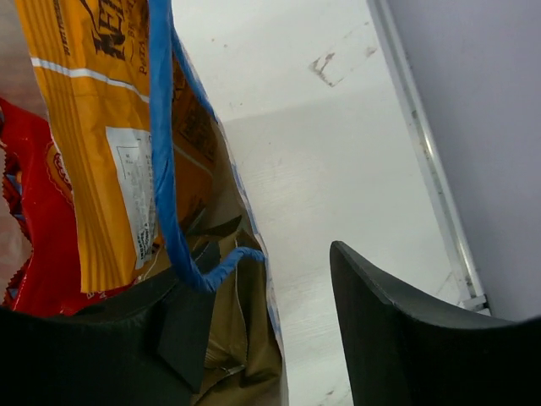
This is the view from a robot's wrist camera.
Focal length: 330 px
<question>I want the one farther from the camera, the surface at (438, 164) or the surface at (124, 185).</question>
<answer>The surface at (438, 164)</answer>
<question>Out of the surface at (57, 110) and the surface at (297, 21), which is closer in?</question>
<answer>The surface at (57, 110)</answer>
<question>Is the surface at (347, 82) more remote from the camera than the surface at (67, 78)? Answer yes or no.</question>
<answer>Yes</answer>
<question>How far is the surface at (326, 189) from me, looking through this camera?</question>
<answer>0.441 metres</answer>
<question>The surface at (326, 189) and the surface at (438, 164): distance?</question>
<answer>0.172 metres</answer>
